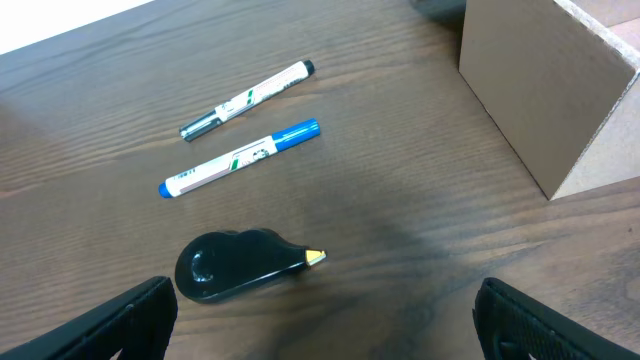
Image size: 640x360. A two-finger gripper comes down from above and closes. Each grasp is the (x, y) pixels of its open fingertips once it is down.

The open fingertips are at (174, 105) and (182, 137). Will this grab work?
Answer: No

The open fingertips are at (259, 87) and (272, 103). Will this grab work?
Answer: Yes

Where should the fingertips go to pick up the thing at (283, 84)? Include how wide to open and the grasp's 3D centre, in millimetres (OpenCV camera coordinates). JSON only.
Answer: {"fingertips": [[218, 102], [229, 136]], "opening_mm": 54, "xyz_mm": [-93, -58, 305]}

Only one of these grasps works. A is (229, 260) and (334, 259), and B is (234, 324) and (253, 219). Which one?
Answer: B

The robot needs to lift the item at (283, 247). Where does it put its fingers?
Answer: [[247, 318], [259, 221]]

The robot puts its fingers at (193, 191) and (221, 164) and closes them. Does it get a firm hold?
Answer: No

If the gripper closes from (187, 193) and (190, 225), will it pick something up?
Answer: No

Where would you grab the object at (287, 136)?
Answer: [[232, 140], [251, 188]]

